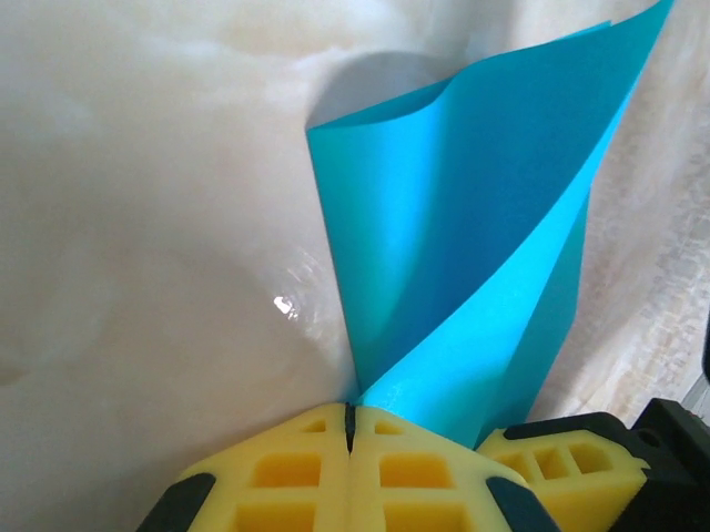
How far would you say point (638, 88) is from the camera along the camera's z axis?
13.8 centimetres

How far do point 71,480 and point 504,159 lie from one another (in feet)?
0.303

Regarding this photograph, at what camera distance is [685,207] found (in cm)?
22.2

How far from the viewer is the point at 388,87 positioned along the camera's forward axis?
0.242 feet

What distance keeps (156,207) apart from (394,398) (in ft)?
0.221

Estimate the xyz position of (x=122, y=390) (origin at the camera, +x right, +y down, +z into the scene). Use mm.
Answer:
(-32, 17, 62)

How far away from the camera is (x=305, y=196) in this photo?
0.231 feet

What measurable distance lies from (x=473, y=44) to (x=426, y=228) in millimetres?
36

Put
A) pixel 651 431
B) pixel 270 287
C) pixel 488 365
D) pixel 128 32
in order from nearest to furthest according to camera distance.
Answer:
pixel 128 32, pixel 270 287, pixel 488 365, pixel 651 431

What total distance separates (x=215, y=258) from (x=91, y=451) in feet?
0.107

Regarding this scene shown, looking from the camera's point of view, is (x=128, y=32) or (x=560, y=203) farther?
(x=560, y=203)

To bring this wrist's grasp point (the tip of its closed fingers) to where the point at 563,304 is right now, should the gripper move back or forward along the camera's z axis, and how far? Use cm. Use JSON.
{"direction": "forward", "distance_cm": 5.7}

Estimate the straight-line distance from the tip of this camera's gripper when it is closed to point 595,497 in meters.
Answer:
0.080

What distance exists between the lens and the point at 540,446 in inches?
5.30

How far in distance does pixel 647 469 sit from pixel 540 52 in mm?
118

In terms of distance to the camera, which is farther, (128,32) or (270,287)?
(270,287)

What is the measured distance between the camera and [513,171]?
0.089 meters

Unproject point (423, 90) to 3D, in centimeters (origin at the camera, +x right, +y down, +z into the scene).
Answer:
(1.4, -3.2, 7.8)

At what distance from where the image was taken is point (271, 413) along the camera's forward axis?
8.2 cm

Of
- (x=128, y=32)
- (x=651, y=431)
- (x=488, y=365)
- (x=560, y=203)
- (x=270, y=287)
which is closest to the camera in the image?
(x=128, y=32)

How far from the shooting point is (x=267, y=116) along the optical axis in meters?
0.062

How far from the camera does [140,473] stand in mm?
68

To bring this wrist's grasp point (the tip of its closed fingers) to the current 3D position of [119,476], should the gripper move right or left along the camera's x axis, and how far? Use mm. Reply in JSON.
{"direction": "left", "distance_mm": 36}

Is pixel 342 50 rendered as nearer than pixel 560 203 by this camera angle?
Yes

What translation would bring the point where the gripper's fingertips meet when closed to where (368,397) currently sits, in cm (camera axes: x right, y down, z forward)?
(0.4, -0.6, 0.1)

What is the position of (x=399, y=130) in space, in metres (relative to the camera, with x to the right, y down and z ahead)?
(0.009, -0.024, 0.073)

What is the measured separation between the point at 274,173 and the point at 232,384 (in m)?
0.036
